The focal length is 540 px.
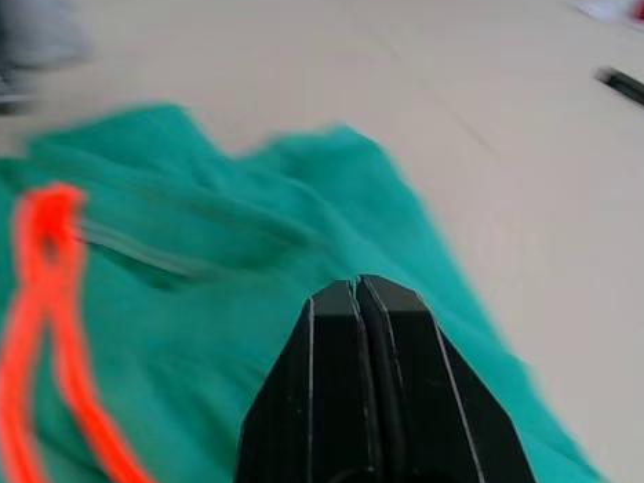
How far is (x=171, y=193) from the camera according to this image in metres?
0.233

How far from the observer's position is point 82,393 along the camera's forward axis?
155 millimetres

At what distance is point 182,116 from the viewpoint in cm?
28.2

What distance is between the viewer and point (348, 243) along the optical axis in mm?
221

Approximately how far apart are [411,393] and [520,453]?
0.045 ft

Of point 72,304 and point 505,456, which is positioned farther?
point 72,304

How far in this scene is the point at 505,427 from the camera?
0.204 ft

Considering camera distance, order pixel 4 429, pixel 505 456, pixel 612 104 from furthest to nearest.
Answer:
pixel 612 104, pixel 4 429, pixel 505 456

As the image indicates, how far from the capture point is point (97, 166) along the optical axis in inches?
9.53

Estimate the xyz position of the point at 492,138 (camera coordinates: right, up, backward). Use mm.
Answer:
(112, 68, -358)

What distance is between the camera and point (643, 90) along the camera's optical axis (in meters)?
0.458

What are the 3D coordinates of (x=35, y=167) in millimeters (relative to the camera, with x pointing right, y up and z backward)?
(-126, 32, -236)

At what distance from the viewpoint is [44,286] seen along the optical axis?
19.1cm

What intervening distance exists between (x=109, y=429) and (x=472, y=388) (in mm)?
118

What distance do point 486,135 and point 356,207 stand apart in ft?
0.512

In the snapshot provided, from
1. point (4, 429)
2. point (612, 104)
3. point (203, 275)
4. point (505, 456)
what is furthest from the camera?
point (612, 104)

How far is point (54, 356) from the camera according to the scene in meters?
0.165

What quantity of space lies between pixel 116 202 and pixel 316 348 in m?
0.184

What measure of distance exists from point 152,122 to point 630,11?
700 millimetres

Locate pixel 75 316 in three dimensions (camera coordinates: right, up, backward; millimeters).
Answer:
(-84, -26, -181)

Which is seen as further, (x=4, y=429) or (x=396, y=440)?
(x=4, y=429)

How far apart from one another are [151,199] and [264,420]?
0.612 feet

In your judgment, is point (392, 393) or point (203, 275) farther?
point (203, 275)
